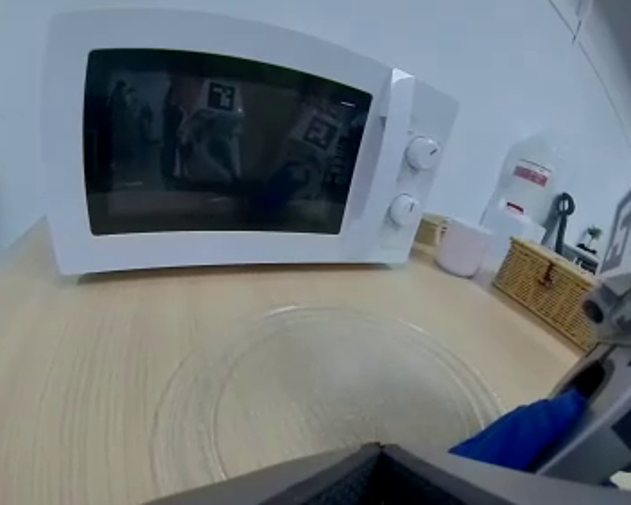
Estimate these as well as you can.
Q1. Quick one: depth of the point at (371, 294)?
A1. approximately 0.331 m

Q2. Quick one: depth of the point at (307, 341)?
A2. approximately 0.232 m

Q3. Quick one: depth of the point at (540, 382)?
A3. approximately 0.203 m

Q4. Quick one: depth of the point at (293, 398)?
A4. approximately 0.173 m

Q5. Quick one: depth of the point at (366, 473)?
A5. approximately 0.076 m

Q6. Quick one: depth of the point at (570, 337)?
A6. approximately 0.291 m

